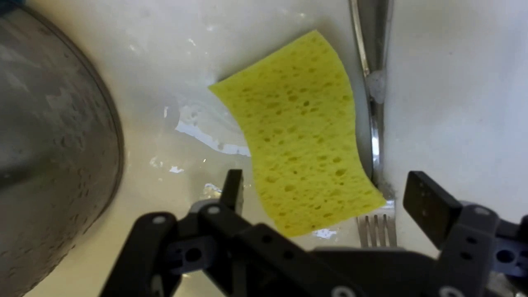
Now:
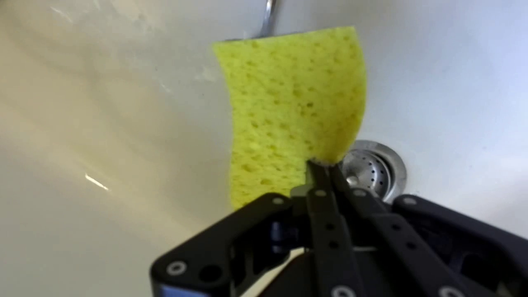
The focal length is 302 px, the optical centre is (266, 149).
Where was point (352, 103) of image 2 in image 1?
moved
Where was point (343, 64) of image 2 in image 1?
moved
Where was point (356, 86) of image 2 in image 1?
moved
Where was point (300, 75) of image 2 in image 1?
moved
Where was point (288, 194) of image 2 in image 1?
moved
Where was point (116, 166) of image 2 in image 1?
out of view
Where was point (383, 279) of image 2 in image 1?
on the gripper
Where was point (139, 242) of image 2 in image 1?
out of view
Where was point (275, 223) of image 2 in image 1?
on the gripper
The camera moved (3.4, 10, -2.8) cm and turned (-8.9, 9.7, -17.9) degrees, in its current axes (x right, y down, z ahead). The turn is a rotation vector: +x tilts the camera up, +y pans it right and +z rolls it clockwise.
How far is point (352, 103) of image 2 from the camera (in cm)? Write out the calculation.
Match in image 1: it moved, so can't triangulate
Estimated depth ≈ 14.7 cm
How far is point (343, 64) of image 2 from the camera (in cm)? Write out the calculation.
Match in image 1: it moved, so can't triangulate
Estimated depth ≈ 14.2 cm
